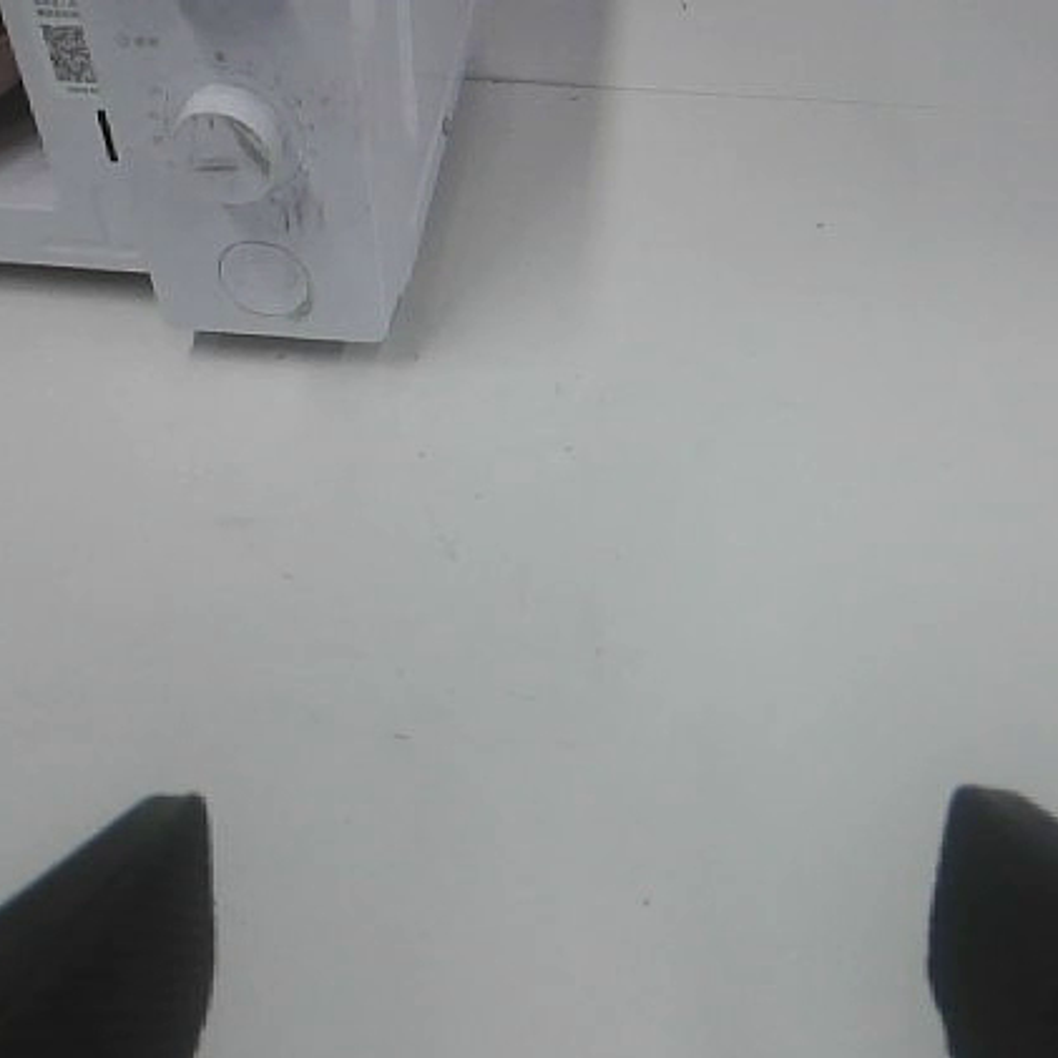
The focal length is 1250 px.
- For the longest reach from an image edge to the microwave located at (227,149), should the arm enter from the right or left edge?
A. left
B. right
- B. right
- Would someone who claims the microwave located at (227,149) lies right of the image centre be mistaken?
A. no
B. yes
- B. yes
